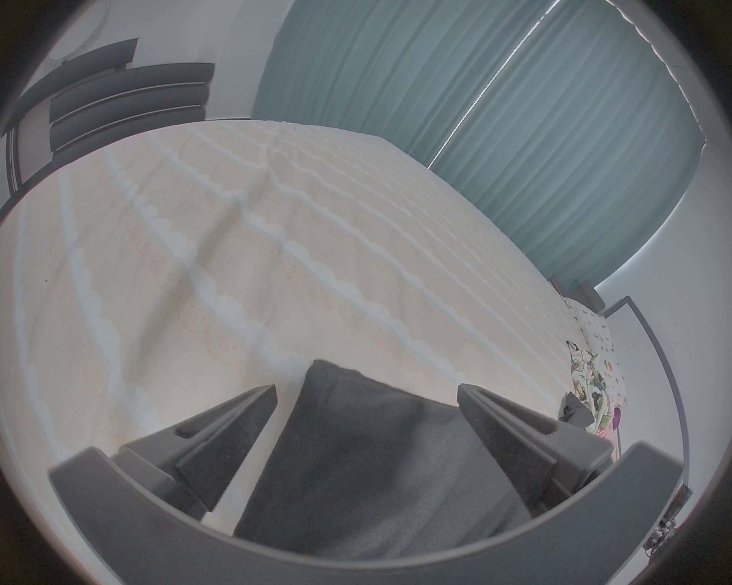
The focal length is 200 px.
Q1. Report the depth value at the point at (376,373).
A1. ~136 mm.

Q2. The point at (291,284) and the point at (311,328): distance?
A2. ~38 mm.

Q3. The point at (311,328) or the point at (257,144): which one is nearer the camera?
A3. The point at (311,328).

Q4. Depth to the point at (291,284), please.
A4. ~146 mm.

Q5. Who's closer to the camera, the point at (390,358) or the point at (490,162)?
A5. The point at (390,358).

Q6. What's the z-distance of the point at (382,168) from the camera?
A6. ~461 mm.

